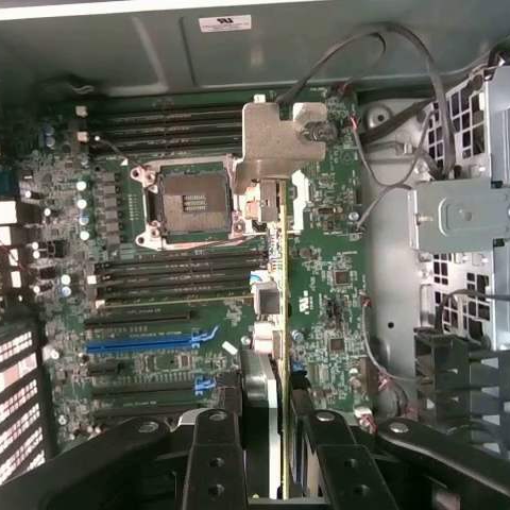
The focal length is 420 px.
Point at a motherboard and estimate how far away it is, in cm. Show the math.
Position in the image: (163, 273)
Edges: (24, 280), (360, 238)
Size in the image = √((360 − 24)² + (280 − 238)²) = 339 px
Real size ≈ 28.8 cm
Distance from the camera = focal length × real size ÷ size in the image = 420 × 28.8 ÷ 339 = 35.7 cm
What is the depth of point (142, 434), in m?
0.10
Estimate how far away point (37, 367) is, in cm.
35.4
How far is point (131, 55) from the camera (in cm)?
28.0
